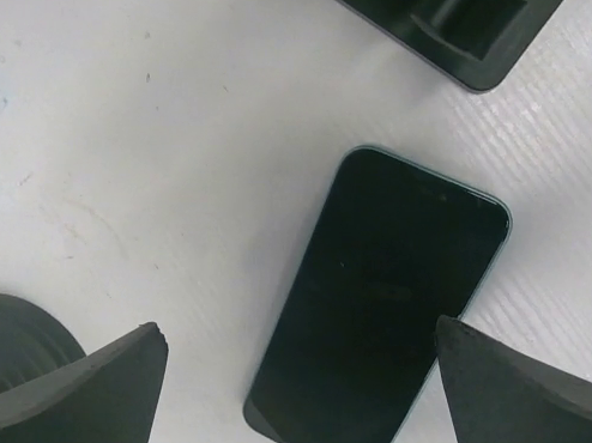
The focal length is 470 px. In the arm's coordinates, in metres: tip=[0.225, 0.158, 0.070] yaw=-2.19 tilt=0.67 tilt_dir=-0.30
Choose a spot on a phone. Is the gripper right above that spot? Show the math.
Phone: pixel (405, 242)
Spot straight below the gripper: (333, 286)
Offset right in the image: about 0.029 m
Offset up in the image: about 0.021 m
Image right, in the arm's axes = (cos(yaw), sin(yaw)) = (cos(-2.19), sin(-2.19)) = (-0.580, -0.814)
Image up, in the arm's axes = (-sin(yaw), cos(yaw)) = (0.814, -0.580)
Move = offset right * image right + offset up * image up = 0.029 * (-0.580, -0.814) + 0.021 * (0.814, -0.580) = (0.000, -0.036) m
New position = tip + move = (0.225, 0.158) + (0.000, -0.036) = (0.225, 0.122) m
Length of the move = sqrt(0.000^2 + (-0.036)^2) = 0.036 m
Lined up (within 0.02 m)? 0.036 >= 0.02, so no
